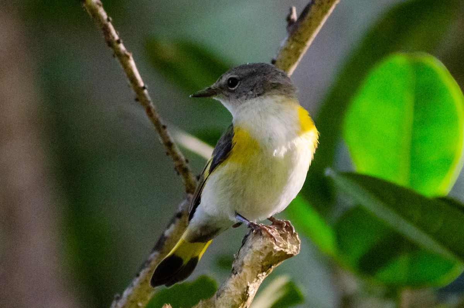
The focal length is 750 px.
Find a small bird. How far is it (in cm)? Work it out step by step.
Pixel: (245, 162)
Edges: (171, 284), (287, 76)
Size in the image = sqrt((287 - 171)^2 + (284 - 76)^2) = 238 px
True size: about 9.8 cm
Distance = focal length * true size / size in the image = 750 * 9.8 / 238 = 30.9 cm
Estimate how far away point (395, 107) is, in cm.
31.6
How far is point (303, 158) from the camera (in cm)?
29.8
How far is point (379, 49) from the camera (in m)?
0.361
